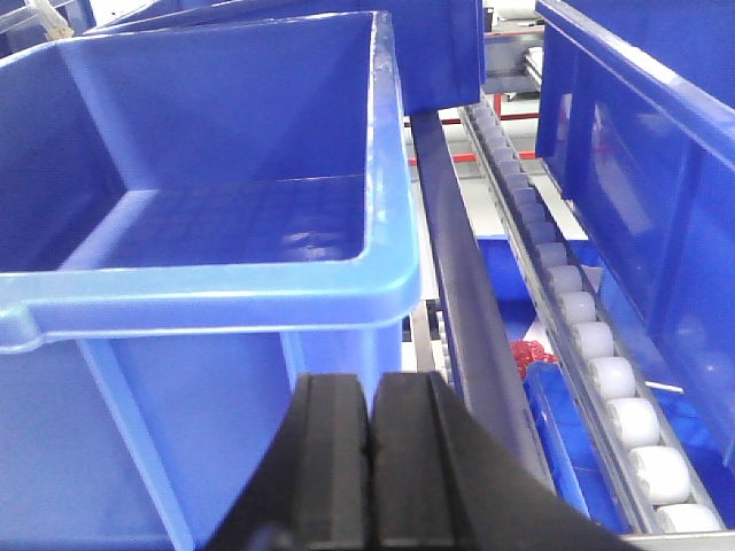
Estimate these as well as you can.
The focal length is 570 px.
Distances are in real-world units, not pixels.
The spot at (x=415, y=87) lies at a distance from the spot at (x=450, y=286) of about 37.5 centimetres.
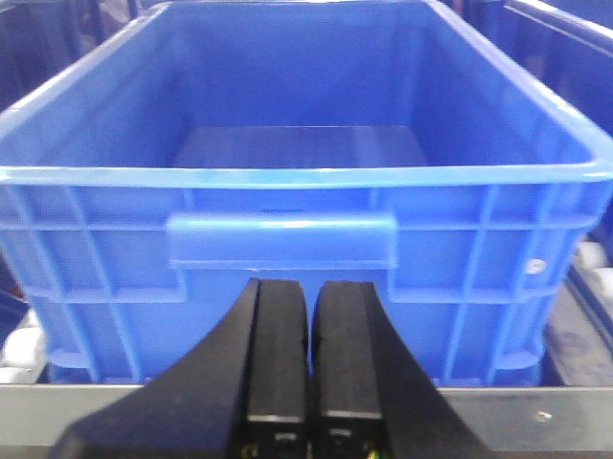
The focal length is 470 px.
The spot at (x=48, y=433) lies at a distance from the spot at (x=420, y=250) of about 23.7 centimetres.
